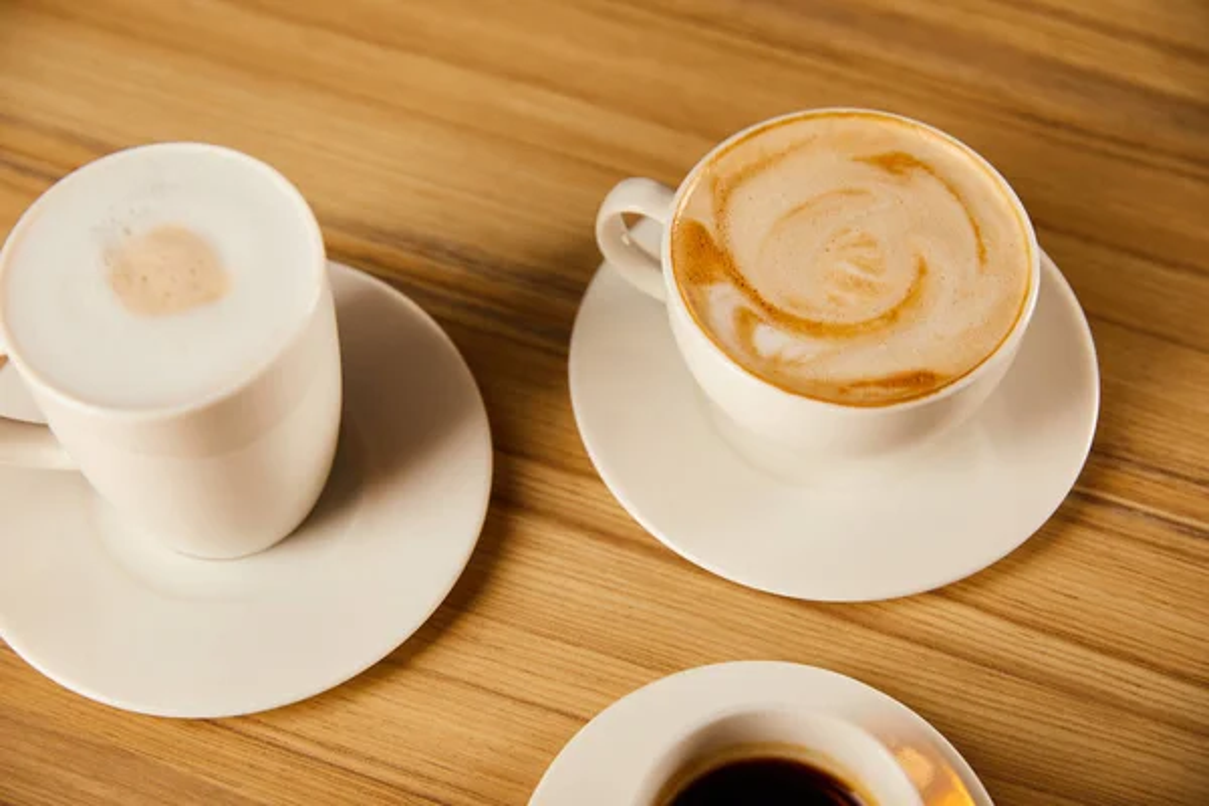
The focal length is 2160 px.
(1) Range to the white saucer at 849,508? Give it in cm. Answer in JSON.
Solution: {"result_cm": 61.2}
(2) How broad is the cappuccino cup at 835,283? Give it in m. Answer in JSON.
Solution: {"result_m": 0.101}
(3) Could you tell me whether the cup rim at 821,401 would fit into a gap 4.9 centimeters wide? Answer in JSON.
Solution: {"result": false}
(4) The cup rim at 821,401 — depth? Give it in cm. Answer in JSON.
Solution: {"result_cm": 56.7}
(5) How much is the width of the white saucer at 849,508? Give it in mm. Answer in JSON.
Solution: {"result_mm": 140}
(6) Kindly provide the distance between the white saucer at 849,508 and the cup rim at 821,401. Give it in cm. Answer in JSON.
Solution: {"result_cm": 5.5}
